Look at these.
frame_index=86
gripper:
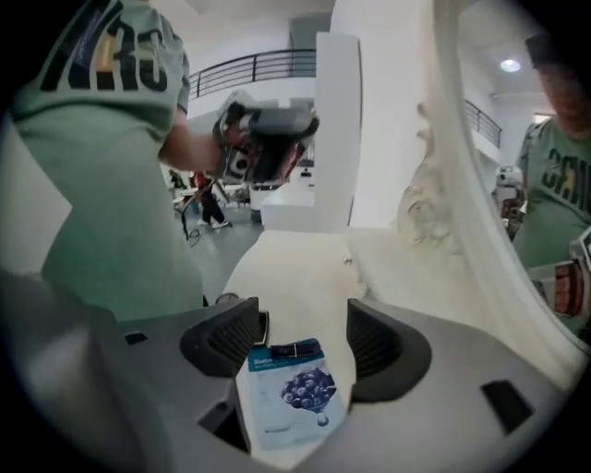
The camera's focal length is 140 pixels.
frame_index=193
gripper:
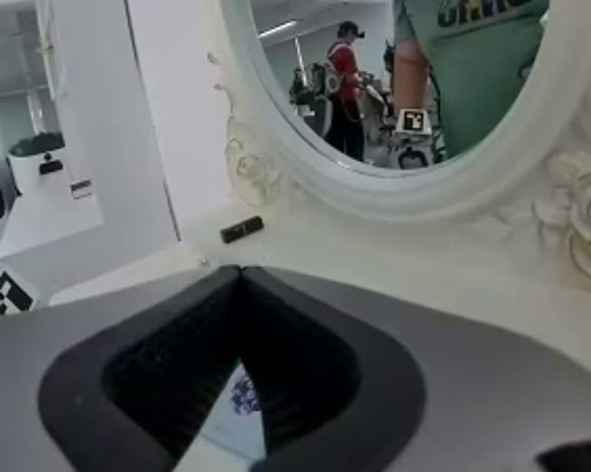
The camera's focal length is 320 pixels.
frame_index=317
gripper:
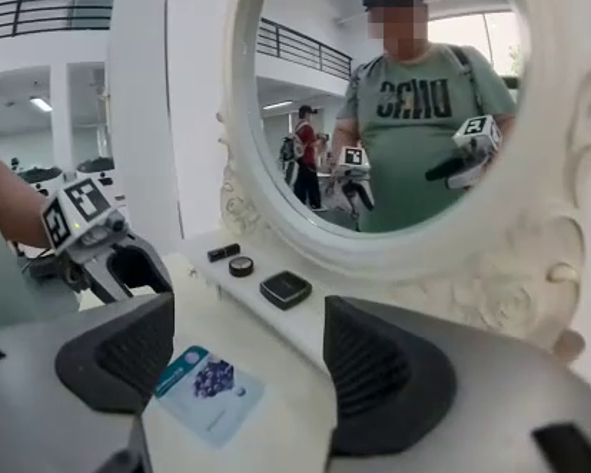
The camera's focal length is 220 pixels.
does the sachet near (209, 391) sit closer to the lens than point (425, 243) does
No
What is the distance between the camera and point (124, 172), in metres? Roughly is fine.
About 0.72 m
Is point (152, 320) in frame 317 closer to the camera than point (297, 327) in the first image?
Yes
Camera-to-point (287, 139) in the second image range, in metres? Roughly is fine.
About 0.48 m
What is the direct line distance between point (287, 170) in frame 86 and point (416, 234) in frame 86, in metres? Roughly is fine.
About 0.28 m
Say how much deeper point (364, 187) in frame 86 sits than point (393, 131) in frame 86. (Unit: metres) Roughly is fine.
About 0.30 m
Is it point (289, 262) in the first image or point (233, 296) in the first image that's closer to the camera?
Point (233, 296) in the first image
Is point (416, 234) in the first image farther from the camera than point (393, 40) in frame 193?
No
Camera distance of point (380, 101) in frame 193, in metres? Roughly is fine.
About 0.39 m
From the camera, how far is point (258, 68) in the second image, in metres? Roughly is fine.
About 0.48 m
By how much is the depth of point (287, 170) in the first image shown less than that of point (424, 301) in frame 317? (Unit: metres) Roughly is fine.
0.08 m
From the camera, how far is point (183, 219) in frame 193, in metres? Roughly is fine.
About 1.07 m
